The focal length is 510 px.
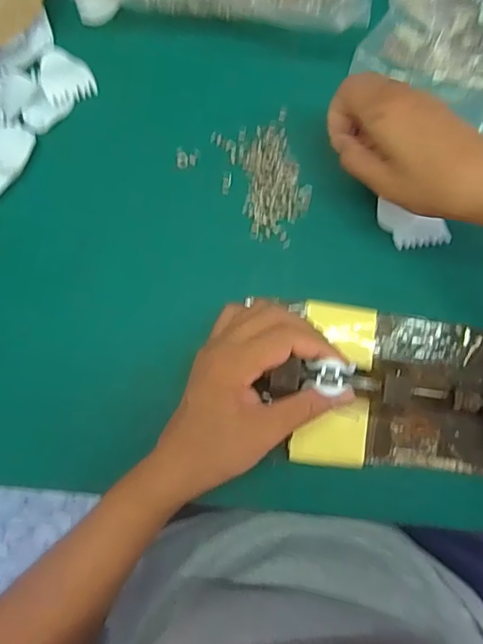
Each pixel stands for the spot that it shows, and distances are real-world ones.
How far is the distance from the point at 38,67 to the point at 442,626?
540 mm

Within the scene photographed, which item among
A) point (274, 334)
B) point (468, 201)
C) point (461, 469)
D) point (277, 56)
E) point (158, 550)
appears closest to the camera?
point (468, 201)

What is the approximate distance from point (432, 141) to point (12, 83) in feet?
1.105

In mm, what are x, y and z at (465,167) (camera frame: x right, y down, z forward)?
(122, -84, 263)

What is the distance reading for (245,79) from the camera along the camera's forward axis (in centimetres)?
41.2

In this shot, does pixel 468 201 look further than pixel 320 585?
No

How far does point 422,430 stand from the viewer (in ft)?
1.191

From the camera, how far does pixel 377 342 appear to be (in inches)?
14.54

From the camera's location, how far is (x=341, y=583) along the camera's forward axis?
41.7 centimetres

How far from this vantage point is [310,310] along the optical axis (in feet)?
1.217

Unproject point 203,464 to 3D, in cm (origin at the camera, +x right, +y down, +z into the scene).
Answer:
(-2.3, 8.5, 33.2)

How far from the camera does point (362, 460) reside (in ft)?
1.191

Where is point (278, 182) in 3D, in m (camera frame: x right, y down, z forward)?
(0.029, -0.110, 0.384)

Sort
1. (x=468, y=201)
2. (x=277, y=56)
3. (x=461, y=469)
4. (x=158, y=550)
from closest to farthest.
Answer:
(x=468, y=201), (x=461, y=469), (x=277, y=56), (x=158, y=550)

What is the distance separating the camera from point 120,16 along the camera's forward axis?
406mm

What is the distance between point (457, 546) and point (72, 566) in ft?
1.083

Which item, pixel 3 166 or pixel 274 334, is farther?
pixel 3 166

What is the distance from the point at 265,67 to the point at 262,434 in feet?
0.973

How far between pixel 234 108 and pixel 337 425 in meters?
0.266

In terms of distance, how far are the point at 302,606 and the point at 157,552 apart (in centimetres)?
14.0

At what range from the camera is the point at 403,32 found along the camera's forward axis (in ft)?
1.257

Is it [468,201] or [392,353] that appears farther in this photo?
[392,353]

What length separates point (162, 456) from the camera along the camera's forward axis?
33.8 cm
